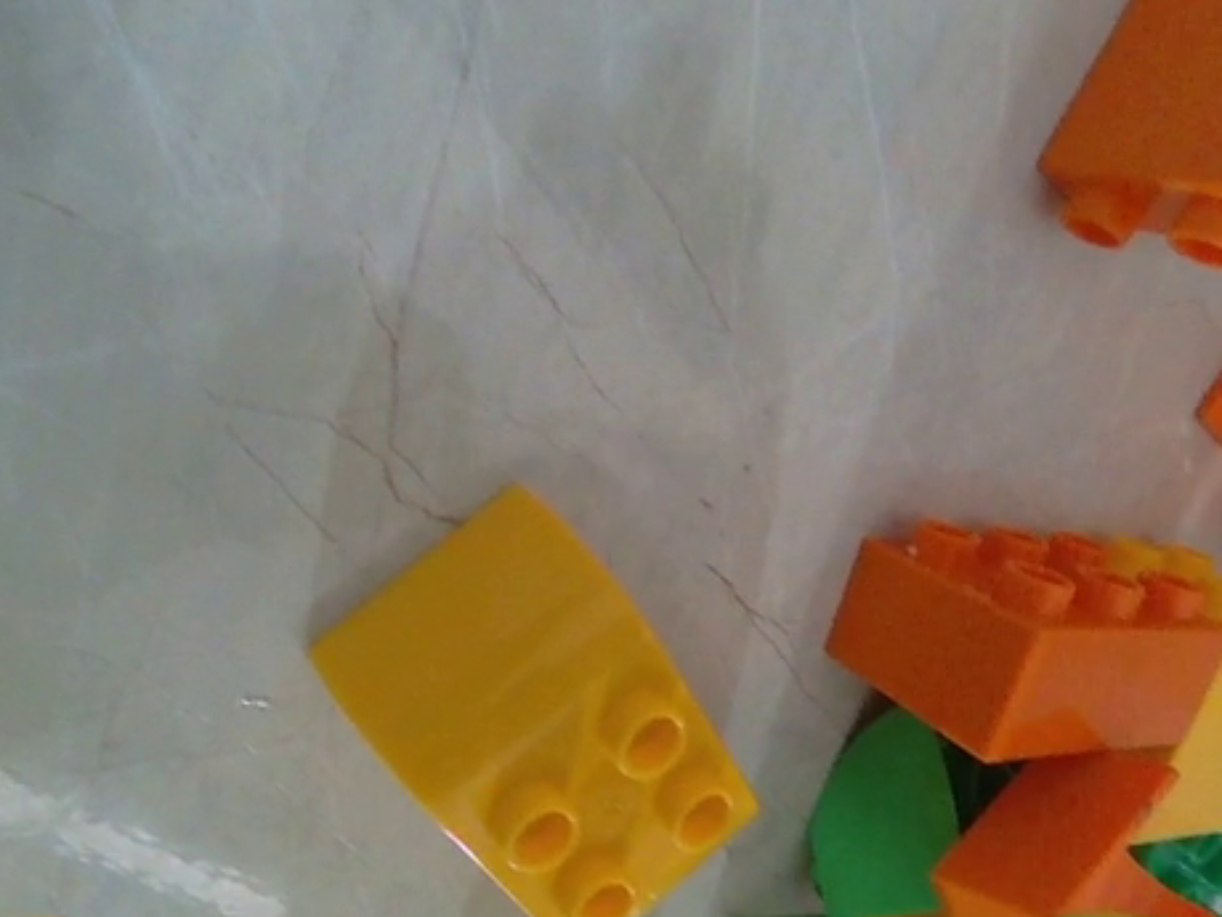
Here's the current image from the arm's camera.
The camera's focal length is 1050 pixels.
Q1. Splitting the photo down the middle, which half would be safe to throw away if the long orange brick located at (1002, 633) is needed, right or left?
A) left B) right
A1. A) left

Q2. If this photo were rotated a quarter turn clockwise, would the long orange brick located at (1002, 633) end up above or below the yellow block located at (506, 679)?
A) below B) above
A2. A) below

